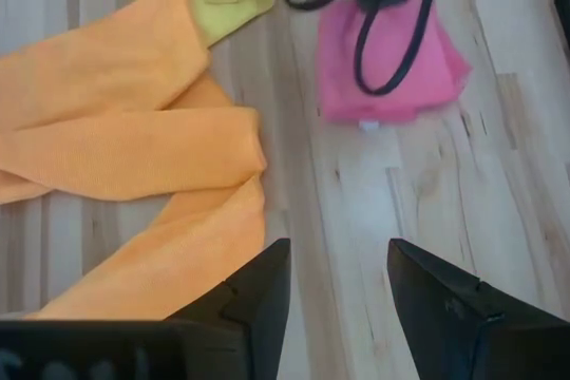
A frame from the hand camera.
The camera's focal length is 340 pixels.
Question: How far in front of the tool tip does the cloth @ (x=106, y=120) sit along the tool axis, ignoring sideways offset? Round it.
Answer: 27 cm

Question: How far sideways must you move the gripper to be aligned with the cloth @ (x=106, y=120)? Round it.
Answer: left by 22 cm

